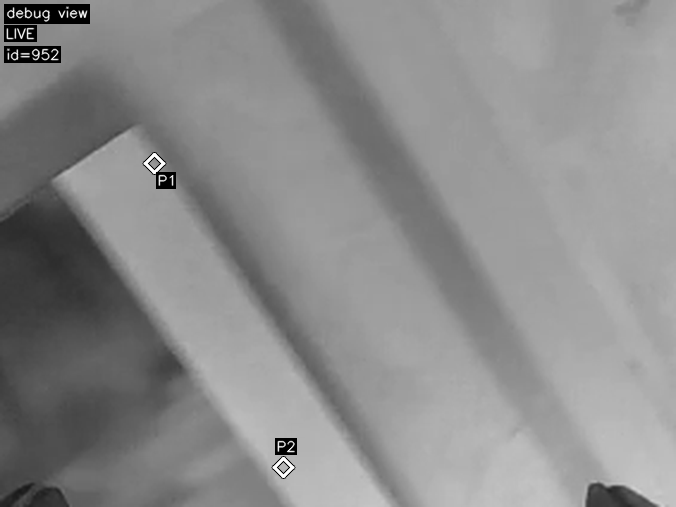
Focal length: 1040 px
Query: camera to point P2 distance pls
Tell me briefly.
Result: 19.7 cm or so.
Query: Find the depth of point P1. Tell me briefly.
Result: I'd estimate 18.4 cm.
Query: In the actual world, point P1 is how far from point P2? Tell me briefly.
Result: About 6.2 cm, straight-line.
